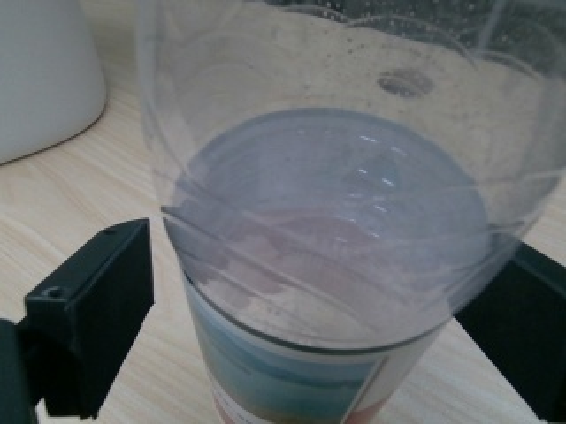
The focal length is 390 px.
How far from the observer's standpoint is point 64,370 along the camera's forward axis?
0.222ft

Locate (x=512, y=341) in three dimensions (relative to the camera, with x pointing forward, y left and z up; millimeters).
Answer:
(85, -49, -28)

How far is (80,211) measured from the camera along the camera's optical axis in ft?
0.775

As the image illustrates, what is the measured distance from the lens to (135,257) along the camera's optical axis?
3.51 inches

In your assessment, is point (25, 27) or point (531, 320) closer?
point (531, 320)

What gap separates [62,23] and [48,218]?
12.6 cm

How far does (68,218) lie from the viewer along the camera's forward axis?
0.232 meters

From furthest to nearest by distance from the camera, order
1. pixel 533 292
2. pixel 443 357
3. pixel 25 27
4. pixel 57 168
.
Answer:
pixel 57 168, pixel 25 27, pixel 443 357, pixel 533 292

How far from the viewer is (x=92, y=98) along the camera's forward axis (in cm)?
28.1

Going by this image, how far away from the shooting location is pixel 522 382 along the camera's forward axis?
0.082m

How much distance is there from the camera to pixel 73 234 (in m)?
0.225

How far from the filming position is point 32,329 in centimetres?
6.5

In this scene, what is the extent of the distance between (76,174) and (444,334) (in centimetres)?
24.7

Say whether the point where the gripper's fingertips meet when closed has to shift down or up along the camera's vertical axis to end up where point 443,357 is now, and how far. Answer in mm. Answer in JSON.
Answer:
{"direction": "down", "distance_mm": 63}

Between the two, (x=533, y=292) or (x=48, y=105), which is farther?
(x=48, y=105)

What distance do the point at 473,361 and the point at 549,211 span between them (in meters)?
0.122

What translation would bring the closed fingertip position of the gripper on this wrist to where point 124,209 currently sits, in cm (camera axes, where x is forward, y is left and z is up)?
(12.6, 10.3, 0.8)

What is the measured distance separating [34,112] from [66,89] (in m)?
0.026

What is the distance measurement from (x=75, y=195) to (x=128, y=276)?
0.190 meters

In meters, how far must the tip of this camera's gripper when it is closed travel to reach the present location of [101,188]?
0.185

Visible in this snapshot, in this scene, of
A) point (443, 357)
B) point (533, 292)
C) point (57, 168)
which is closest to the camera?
point (533, 292)

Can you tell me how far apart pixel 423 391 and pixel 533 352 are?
0.112 metres

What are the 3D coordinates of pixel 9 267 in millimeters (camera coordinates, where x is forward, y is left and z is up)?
(208, 155, -32)

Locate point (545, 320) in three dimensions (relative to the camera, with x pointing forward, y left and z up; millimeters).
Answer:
(76, -50, -21)

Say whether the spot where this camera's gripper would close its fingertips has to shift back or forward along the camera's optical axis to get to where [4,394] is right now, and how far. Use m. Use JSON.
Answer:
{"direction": "back", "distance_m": 0.064}

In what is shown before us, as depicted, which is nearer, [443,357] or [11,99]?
[443,357]

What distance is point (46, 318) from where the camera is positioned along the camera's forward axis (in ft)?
0.212
